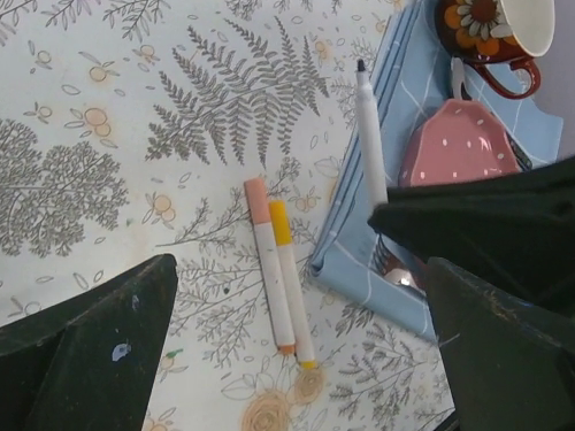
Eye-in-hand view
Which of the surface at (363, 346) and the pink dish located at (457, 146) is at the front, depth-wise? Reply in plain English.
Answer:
The surface at (363, 346) and the pink dish located at (457, 146) differ in depth, and the closer of them is the surface at (363, 346).
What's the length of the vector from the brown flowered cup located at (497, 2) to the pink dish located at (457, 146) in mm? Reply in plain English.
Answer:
As the crow flies, the brown flowered cup located at (497, 2) to the pink dish located at (457, 146) is 132 mm.
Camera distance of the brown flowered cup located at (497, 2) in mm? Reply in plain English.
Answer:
By my estimate, the brown flowered cup located at (497, 2) is 364 mm from the camera.
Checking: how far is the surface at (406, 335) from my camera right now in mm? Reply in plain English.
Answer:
Looking through the camera, the surface at (406, 335) is about 401 mm away.
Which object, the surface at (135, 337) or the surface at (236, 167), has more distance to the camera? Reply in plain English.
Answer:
Of the surface at (135, 337) and the surface at (236, 167), the more remote from the camera is the surface at (236, 167).
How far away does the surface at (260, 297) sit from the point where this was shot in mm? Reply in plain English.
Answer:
The surface at (260, 297) appears at a camera distance of 310 mm.
